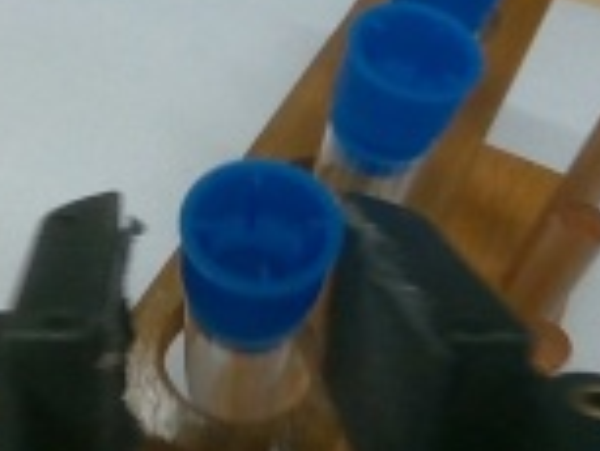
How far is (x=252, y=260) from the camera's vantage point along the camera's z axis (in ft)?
0.275

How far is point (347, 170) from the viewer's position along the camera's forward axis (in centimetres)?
10.0

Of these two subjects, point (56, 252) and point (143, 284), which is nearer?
point (56, 252)

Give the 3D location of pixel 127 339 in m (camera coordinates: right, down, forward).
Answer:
(-0.016, 0.011, 0.079)

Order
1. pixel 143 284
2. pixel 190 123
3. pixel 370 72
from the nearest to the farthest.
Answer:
pixel 370 72 → pixel 143 284 → pixel 190 123

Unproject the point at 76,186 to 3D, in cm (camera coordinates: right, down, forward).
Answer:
(-6.7, -1.2, 24.8)

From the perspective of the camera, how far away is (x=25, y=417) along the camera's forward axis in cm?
7.2

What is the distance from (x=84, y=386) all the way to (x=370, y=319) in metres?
0.029

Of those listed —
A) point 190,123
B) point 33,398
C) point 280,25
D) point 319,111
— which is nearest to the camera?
point 33,398

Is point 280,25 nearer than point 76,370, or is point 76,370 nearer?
point 76,370

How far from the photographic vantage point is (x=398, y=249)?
0.295 ft

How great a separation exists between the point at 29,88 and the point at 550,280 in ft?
0.577

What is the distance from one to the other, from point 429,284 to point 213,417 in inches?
1.15

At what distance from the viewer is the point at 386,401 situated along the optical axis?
85 mm

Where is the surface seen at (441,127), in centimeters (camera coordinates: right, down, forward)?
(1.6, -1.1, 10.3)

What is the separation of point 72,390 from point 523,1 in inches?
5.62

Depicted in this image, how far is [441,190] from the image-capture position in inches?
5.49

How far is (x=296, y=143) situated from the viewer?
151 millimetres

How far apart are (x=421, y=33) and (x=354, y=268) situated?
3.6cm

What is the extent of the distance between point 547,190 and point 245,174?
7.18 inches

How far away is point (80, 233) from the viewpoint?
0.090 m

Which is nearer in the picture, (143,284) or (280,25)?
(143,284)

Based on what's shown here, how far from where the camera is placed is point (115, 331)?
75 millimetres
